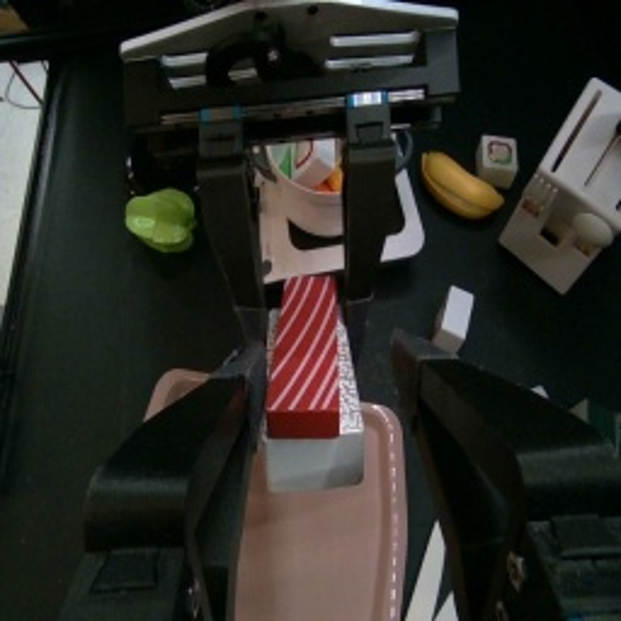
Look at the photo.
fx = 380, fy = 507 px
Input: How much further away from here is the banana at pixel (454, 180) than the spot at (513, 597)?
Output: 353 millimeters
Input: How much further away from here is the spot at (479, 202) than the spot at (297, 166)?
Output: 66 millimeters
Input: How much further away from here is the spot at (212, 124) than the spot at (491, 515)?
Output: 54 millimeters
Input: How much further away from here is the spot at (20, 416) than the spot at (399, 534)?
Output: 51 millimeters
